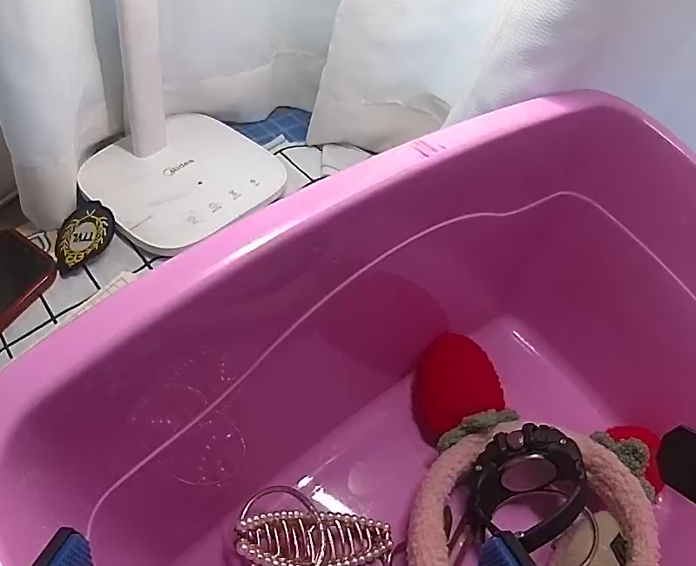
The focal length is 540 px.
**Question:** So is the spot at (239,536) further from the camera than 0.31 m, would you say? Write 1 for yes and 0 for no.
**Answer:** 0

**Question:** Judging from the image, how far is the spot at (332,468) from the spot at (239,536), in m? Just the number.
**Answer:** 0.104

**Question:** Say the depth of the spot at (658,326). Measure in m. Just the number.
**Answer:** 0.296

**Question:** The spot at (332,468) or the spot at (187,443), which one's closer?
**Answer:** spot at (187,443)

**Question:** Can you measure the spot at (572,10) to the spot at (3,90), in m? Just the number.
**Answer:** 0.316

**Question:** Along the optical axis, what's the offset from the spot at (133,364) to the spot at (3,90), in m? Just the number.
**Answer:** 0.141

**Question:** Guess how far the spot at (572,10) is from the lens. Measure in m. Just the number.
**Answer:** 0.198

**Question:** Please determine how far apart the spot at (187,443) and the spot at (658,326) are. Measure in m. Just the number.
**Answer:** 0.281

